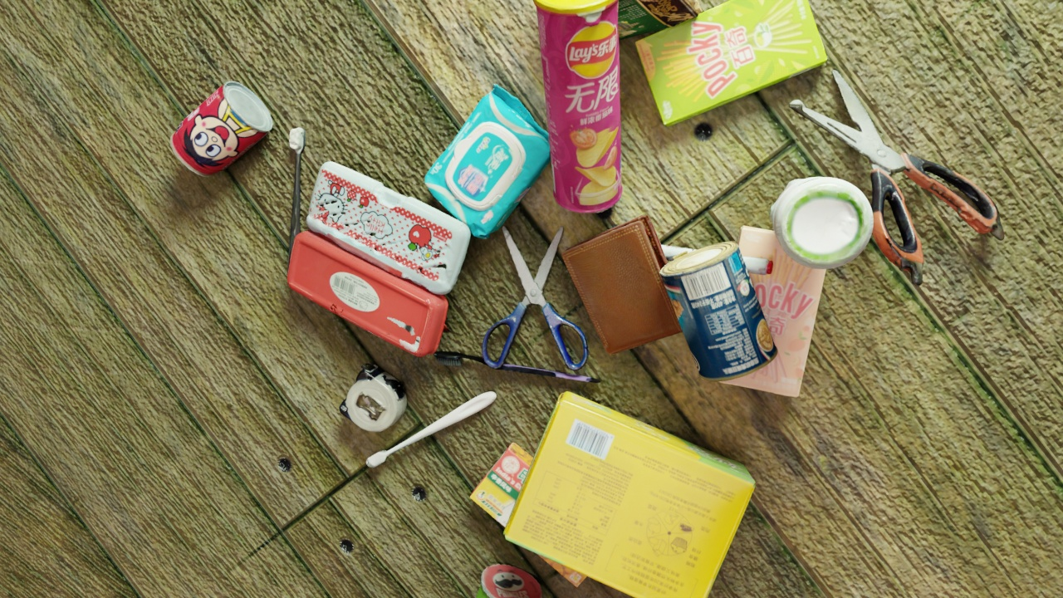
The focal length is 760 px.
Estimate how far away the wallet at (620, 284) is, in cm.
76.4
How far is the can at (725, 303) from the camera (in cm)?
70.1
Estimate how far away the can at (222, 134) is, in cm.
83.9
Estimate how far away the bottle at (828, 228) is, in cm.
64.1
